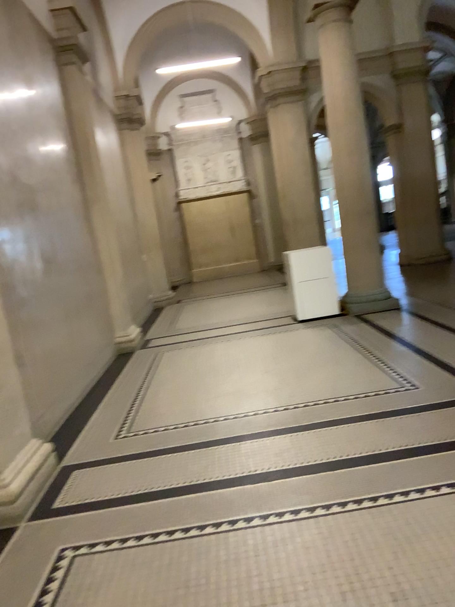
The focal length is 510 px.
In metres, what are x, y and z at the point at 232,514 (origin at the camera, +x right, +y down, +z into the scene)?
(0.02, 1.10, 2.62)

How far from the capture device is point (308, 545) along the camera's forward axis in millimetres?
2277

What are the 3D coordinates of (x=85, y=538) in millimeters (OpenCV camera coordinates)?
(-746, 1233, 2637)

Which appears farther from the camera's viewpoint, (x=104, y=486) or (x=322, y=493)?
(x=104, y=486)

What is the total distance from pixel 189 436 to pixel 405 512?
5.75 ft

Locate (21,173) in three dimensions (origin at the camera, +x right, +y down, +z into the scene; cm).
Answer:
(-186, -115, 453)

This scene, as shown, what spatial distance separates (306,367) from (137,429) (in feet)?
5.85

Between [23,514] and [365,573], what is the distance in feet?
6.52

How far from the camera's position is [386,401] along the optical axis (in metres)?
3.84

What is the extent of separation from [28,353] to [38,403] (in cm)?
44

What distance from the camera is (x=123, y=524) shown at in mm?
2715

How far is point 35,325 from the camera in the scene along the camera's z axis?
14.3ft

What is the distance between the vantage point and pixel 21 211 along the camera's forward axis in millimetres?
4445

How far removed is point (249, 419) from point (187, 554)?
5.20ft

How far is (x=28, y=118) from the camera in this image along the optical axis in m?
4.79

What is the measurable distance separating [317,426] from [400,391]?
34.1 inches

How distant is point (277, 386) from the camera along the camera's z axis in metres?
4.57

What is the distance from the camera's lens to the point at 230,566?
2.23 metres

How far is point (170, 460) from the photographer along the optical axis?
339cm
